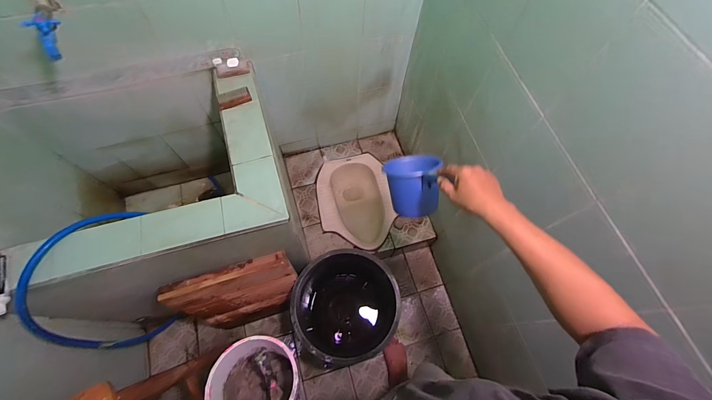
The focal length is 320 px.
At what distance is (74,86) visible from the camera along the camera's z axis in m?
0.98

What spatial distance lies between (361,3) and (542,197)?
2.551 ft

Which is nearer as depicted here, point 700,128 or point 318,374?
point 700,128

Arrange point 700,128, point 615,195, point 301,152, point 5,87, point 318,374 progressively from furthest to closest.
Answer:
1. point 301,152
2. point 318,374
3. point 5,87
4. point 615,195
5. point 700,128

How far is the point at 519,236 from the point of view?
1.617ft

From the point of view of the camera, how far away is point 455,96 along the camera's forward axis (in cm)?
100.5

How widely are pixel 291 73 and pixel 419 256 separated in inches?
41.79

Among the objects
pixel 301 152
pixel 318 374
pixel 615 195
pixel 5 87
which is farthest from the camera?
pixel 301 152

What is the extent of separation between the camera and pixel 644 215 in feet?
1.73

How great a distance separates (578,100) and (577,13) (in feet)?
0.48

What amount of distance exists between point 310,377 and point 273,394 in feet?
2.66

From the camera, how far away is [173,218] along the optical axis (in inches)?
33.34

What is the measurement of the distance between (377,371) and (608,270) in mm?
1136

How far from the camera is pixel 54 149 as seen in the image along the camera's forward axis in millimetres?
1133

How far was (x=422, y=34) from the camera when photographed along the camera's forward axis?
111.9cm

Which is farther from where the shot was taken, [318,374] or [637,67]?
[318,374]

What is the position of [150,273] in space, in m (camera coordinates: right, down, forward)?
(-0.745, 0.265, 1.144)

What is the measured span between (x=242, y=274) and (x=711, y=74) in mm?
1101

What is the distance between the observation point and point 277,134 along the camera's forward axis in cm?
143.5

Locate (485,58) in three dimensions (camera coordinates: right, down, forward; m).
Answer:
(0.337, -0.368, 0.819)

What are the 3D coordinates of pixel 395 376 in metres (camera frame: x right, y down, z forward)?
(0.181, 0.807, 1.440)

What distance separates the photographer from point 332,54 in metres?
1.12

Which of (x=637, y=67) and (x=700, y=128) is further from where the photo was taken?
(x=637, y=67)
